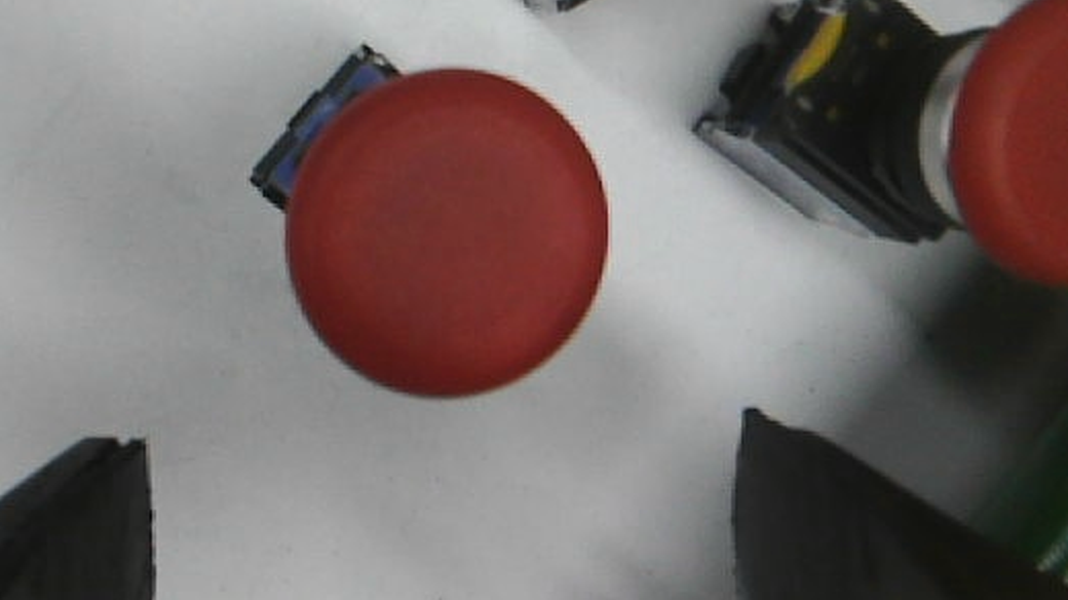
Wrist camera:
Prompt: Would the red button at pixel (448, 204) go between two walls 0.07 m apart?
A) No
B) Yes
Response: B)

